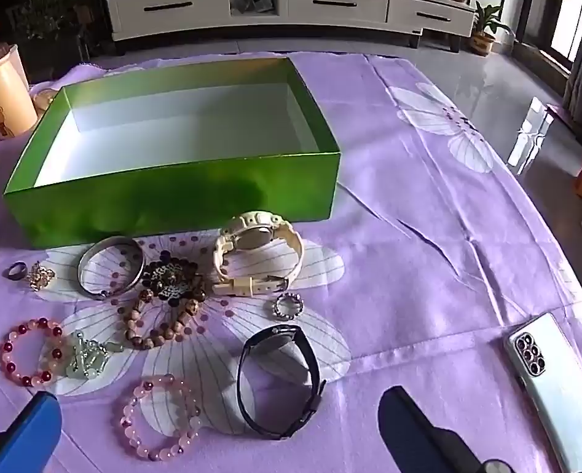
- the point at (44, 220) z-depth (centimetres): 27
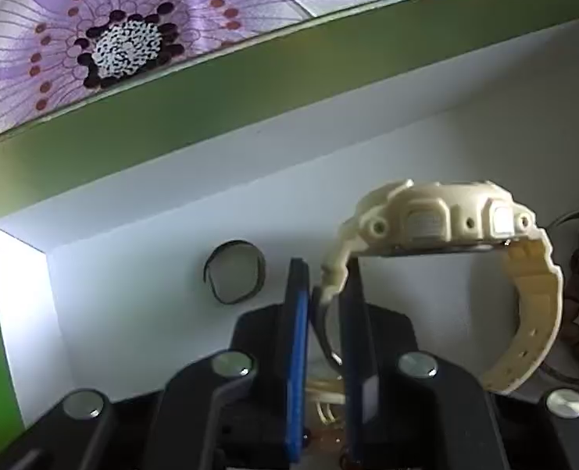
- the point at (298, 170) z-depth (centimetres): 16
